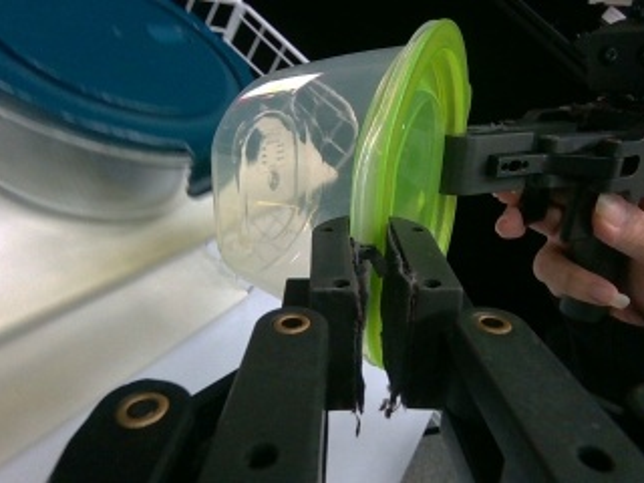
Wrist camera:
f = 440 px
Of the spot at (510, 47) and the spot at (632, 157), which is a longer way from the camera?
The spot at (510, 47).
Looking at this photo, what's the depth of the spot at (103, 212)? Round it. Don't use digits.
Forty-five centimetres.
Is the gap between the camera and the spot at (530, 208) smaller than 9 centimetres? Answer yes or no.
No.
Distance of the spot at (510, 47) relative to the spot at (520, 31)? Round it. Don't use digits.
Four centimetres.
